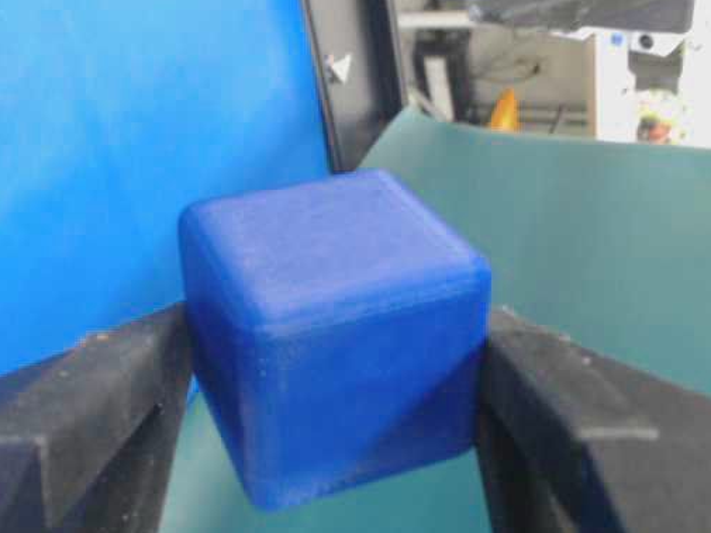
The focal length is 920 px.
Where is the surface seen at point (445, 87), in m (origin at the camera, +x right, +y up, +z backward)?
(0.291, 0.578, -2.983)

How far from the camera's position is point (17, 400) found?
0.333ft

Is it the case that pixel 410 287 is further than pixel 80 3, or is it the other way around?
pixel 80 3

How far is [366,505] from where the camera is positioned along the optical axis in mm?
592

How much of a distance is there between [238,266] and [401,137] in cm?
76.2

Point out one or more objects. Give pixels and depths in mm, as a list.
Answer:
- blue block (334, 324): 128 mm

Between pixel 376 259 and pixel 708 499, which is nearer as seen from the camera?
pixel 708 499

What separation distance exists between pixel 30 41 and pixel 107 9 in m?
0.07

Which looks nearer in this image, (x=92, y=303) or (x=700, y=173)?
(x=92, y=303)

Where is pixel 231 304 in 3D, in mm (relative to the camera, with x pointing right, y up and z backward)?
(-18, -5, -131)

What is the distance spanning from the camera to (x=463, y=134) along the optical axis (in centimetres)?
88.9

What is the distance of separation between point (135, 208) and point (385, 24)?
399 millimetres

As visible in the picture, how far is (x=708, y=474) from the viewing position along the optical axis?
0.269 feet

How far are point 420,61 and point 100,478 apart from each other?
291.9 cm

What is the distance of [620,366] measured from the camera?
11.6 centimetres

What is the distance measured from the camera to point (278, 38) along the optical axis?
2.299ft

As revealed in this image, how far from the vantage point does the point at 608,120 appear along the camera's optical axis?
2383 mm

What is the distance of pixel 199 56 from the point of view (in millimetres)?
606
